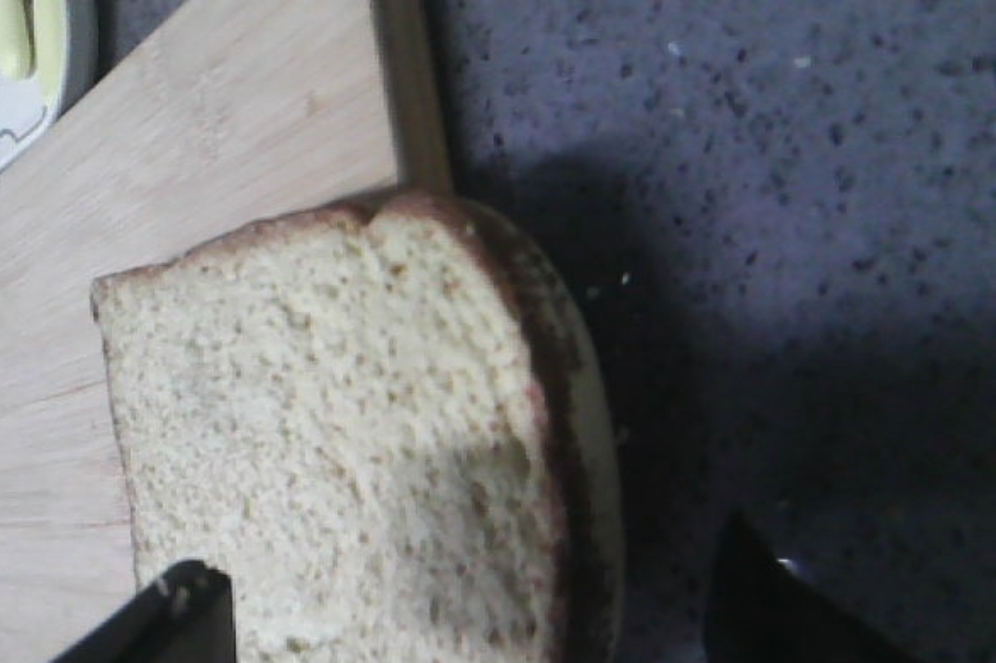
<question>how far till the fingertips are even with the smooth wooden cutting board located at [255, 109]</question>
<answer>Estimated 11.1 centimeters.</answer>
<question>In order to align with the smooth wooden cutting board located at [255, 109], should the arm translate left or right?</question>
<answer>Left.</answer>
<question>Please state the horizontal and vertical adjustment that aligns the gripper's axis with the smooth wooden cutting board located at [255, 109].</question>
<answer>Move 4.9 centimeters left and 6.3 centimeters up.</answer>
